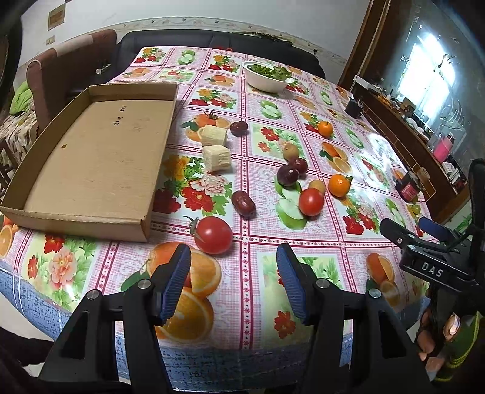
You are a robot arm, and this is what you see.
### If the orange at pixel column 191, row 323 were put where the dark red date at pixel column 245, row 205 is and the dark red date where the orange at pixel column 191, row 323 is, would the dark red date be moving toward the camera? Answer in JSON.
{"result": "yes"}

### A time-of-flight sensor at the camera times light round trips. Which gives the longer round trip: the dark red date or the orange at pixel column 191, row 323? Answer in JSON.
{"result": "the dark red date"}

